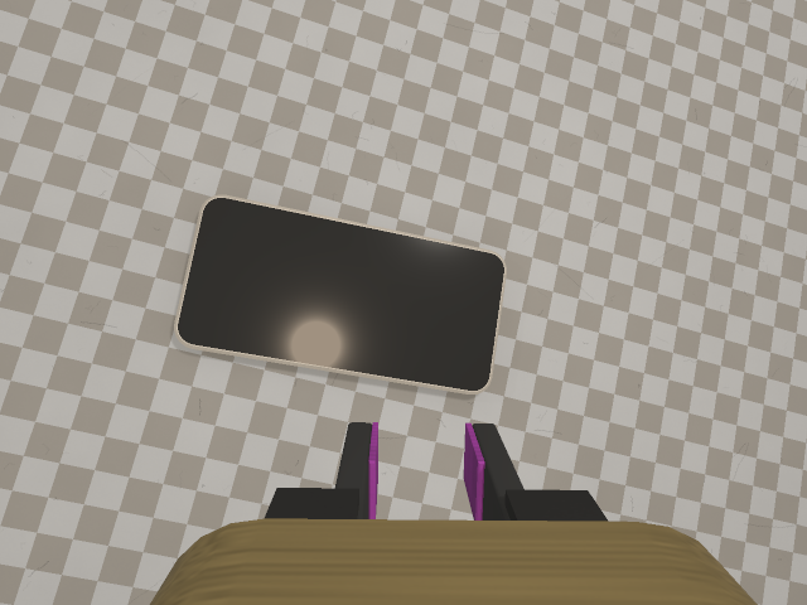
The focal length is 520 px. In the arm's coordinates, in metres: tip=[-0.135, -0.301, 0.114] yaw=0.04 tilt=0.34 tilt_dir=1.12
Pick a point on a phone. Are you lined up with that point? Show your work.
Phone: at (341, 296)
Going straight down, the gripper lands at: (374, 413)
Error right in the picture ≈ -0.018 m
Error up in the picture ≈ 0.056 m
Picture right, in the arm's axes = (cos(yaw), sin(yaw)) = (cos(0.04), sin(0.04)) = (0.999, 0.040)
Picture up, in the arm's axes = (-sin(yaw), cos(yaw)) = (-0.040, 0.999)
Move = error right × picture right + error up × picture up = -0.018 × (0.999, 0.040) + 0.056 × (-0.040, 0.999) = (-0.020, 0.055) m
Target = tip + move = (-0.135, -0.301) + (-0.020, 0.055) = (-0.155, -0.246) m
Distance to move = √((-0.020)² + 0.055²) = 0.059 m
Lined up (within 0.02 m)? 0.059 ≥ 0.02, so no
